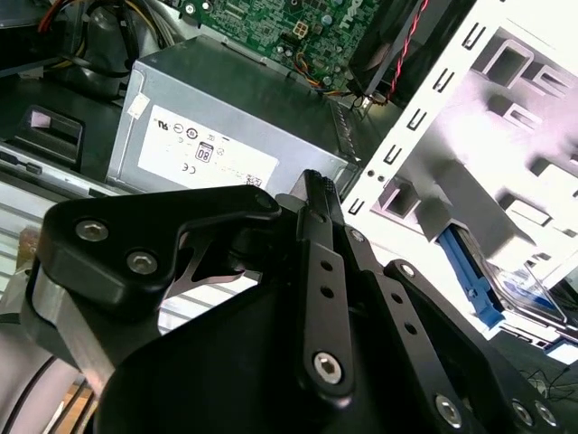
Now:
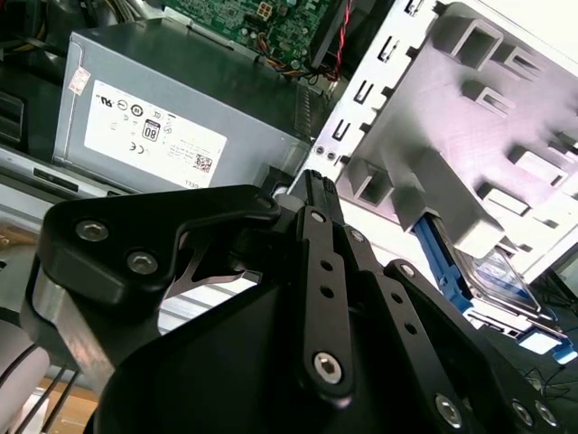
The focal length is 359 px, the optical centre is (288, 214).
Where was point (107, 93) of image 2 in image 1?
[164, 117]
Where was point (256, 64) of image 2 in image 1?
[288, 79]
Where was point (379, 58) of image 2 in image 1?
[434, 88]
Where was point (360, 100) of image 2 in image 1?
[413, 127]
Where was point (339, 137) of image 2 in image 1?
[389, 161]
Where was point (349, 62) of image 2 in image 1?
[399, 89]
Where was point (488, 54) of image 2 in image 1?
[518, 72]
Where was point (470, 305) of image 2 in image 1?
[502, 317]
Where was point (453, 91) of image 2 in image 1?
[480, 106]
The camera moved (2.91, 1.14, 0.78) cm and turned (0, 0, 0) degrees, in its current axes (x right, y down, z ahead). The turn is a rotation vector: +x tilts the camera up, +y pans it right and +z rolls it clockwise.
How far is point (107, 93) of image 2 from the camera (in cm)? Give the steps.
In image 1: (164, 117)
Lens distortion: small
With the camera's turn undone = (164, 117) rotated by (0, 0, 0) degrees = (164, 117)
Shift in x = 164 - 107 = 57 px
Pixels from centre = 164 - 288 = -124 px
Depth = (focal length * move right - pixels from centre * move ahead) / shift = (359 * 2.91 - (-124) * 0.78) / 57 = (1044.69 - (-96.72)) / 57 = 1141.41 / 57 = 20.0 cm
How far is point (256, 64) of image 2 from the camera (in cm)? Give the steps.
In image 1: (288, 79)
Lens distortion: small
With the camera's turn undone = (288, 79) rotated by (0, 0, 0) degrees = (288, 79)
Shift in x = 288 - 256 = 32 px
Pixels from centre = 288 - 288 = 0 px
Depth = (focal length * move right - pixels from centre * move ahead) / shift = (359 * 2.91 - 0 * 0.78) / 32 = (1044.69 - 0) / 32 = 1044.69 / 32 = 32.6 cm
